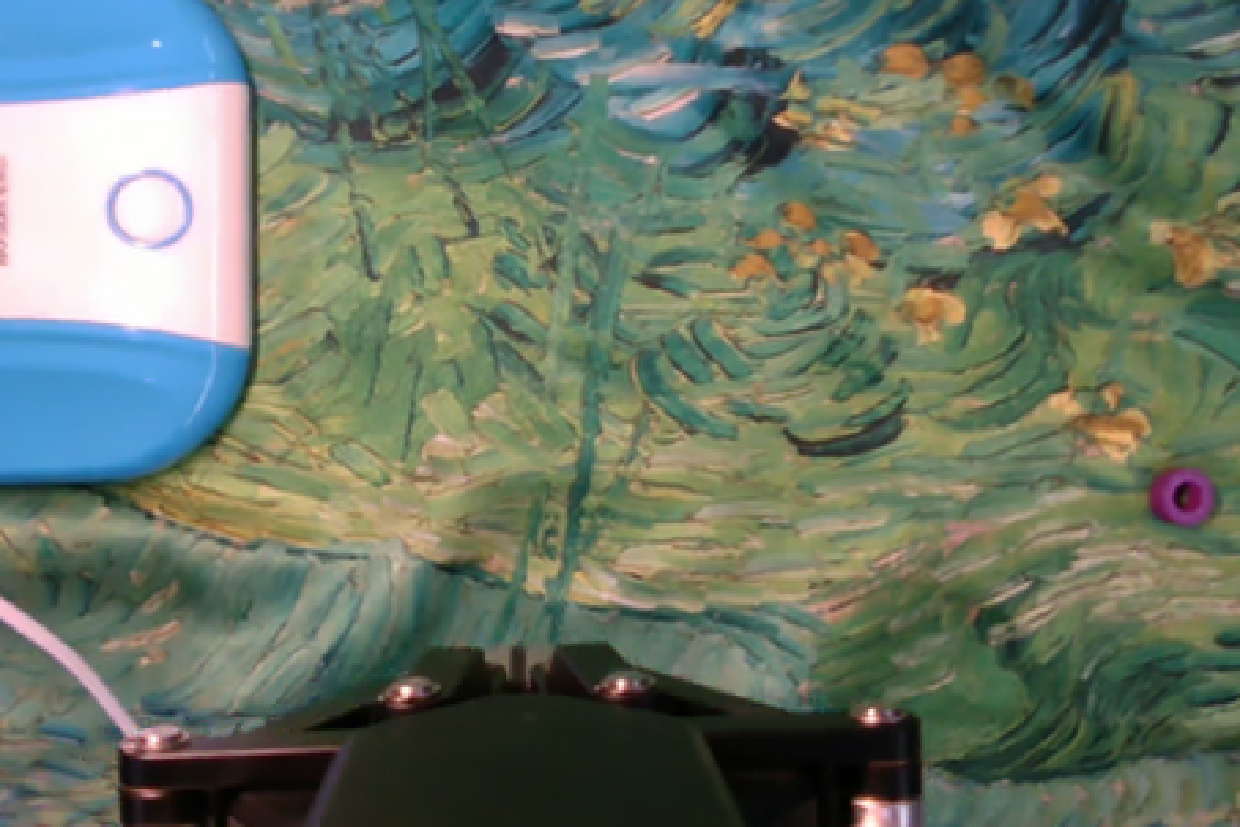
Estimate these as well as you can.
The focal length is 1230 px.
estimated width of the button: 2.6 cm
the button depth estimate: 40.1 cm
